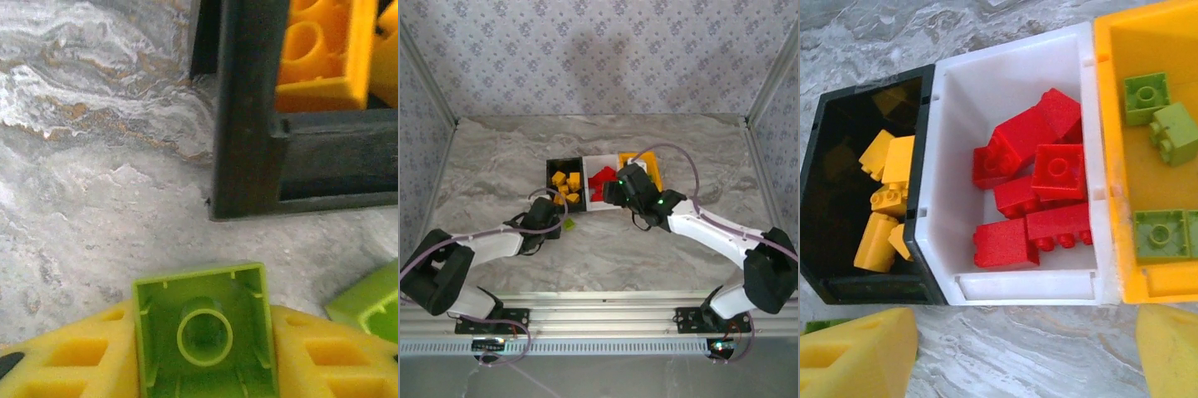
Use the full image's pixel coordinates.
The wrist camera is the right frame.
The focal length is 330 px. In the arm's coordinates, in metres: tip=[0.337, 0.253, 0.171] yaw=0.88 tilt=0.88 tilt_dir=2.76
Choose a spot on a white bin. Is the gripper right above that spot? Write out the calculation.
White bin: at (934, 232)
Going straight down, the gripper lands at: (1103, 325)
Error right in the image ≈ -0.090 m
Error up in the image ≈ 0.058 m
Image right, in the arm's axes = (cos(yaw), sin(yaw)) = (cos(0.88), sin(0.88)) = (0.637, 0.771)
Image up, in the arm's axes = (-sin(yaw), cos(yaw)) = (-0.771, 0.637)
Move = error right * image right + error up * image up = -0.090 * (0.637, 0.771) + 0.058 * (-0.771, 0.637) = (-0.102, -0.032) m
Goal = tip + move = (0.337, 0.253) + (-0.102, -0.032) = (0.235, 0.221) m
Distance to move = sqrt((-0.102)^2 + (-0.032)^2) = 0.107 m
Lined up (within 0.02 m)? 0.107 >= 0.02, so no
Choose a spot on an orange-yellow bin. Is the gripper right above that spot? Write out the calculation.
Orange-yellow bin: at (1113, 166)
Going straight down, the gripper lands at: (1103, 325)
Error right in the image ≈ 0.026 m
Error up in the image ≈ 0.080 m
Image right, in the arm's axes = (cos(yaw), sin(yaw)) = (cos(0.88), sin(0.88)) = (0.637, 0.771)
Image up, in the arm's axes = (-sin(yaw), cos(yaw)) = (-0.771, 0.637)
Move = error right * image right + error up * image up = 0.026 * (0.637, 0.771) + 0.080 * (-0.771, 0.637) = (-0.045, 0.071) m
Goal = tip + move = (0.337, 0.253) + (-0.045, 0.071) = (0.292, 0.324) m
Distance to move = sqrt((-0.045)^2 + 0.071^2) = 0.084 m
Lined up (within 0.02 m)? 0.084 >= 0.02, so no
